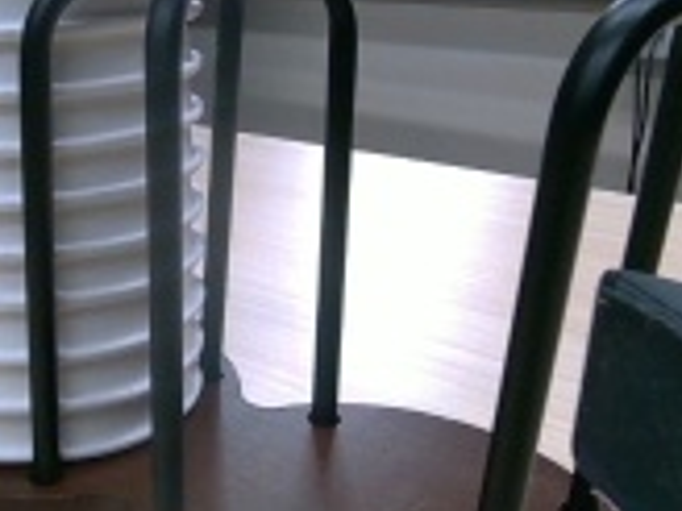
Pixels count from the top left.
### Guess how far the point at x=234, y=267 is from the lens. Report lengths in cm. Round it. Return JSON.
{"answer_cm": 37}

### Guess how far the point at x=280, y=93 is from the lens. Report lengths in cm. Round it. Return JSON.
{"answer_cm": 170}

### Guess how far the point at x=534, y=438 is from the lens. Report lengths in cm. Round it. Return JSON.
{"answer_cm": 14}

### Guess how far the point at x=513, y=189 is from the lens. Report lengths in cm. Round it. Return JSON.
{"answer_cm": 51}

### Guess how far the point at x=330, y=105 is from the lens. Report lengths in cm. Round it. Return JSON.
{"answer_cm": 22}

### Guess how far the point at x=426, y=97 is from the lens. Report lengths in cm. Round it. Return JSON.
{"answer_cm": 160}

